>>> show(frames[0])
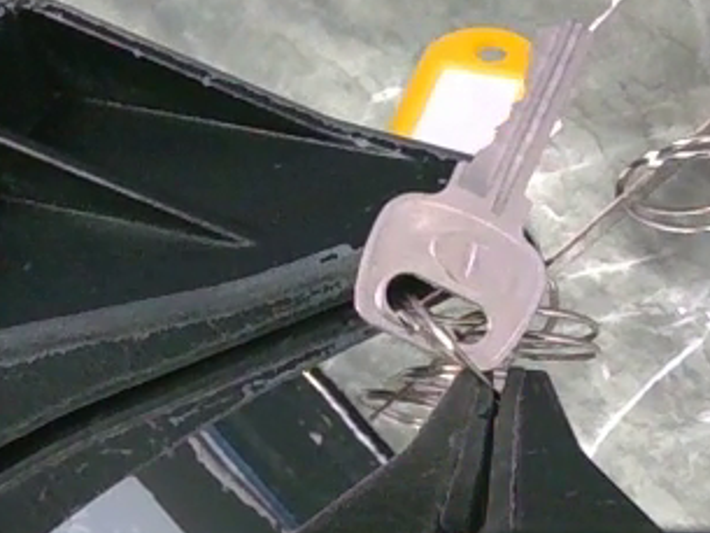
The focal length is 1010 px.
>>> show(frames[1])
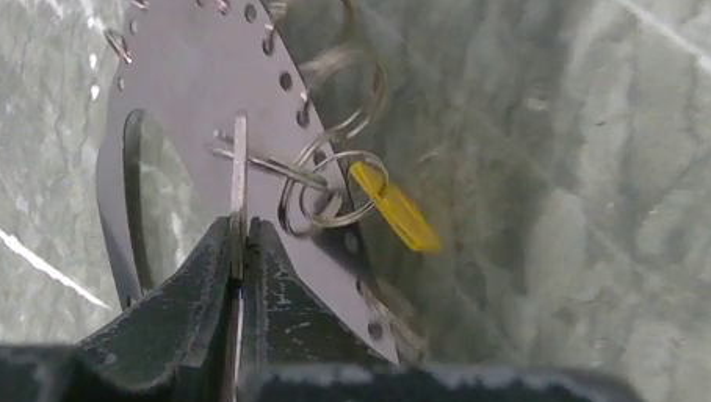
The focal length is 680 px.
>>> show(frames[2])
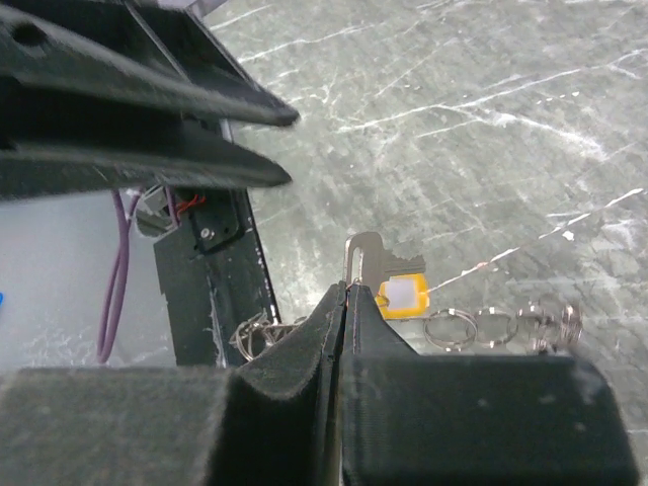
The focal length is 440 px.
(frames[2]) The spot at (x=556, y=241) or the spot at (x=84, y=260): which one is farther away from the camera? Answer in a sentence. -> From the camera's viewpoint, the farther of the spot at (x=556, y=241) and the spot at (x=84, y=260) is the spot at (x=84, y=260).
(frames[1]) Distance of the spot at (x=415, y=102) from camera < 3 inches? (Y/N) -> N
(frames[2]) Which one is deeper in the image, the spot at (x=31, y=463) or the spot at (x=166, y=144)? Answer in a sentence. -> Comparing the spot at (x=31, y=463) and the spot at (x=166, y=144), the more distant object is the spot at (x=166, y=144).
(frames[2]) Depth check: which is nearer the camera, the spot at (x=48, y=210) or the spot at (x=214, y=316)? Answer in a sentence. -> Of the spot at (x=48, y=210) and the spot at (x=214, y=316), the lower depth value goes to the spot at (x=214, y=316).
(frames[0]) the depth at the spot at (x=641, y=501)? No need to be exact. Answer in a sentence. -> Along the camera's viewing axis, the spot at (x=641, y=501) is 12 inches out.
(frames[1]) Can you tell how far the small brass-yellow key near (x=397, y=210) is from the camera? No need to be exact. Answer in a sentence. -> The small brass-yellow key near (x=397, y=210) lies at roughly 6 inches from the camera.
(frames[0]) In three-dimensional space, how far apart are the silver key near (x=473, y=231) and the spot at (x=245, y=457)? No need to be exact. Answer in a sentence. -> The estimated distance from the spot at (x=245, y=457) to the silver key near (x=473, y=231) is 11 inches.
